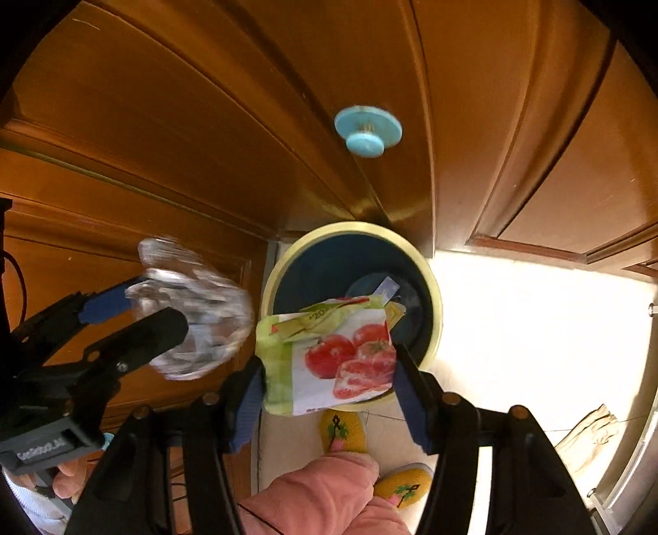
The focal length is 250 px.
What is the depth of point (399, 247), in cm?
29.7
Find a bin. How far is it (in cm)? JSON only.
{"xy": [353, 226], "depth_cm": 31.1}
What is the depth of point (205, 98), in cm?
10.4
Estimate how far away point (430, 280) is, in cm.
27.6
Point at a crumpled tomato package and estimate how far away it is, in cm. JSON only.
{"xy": [341, 362], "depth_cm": 11.2}
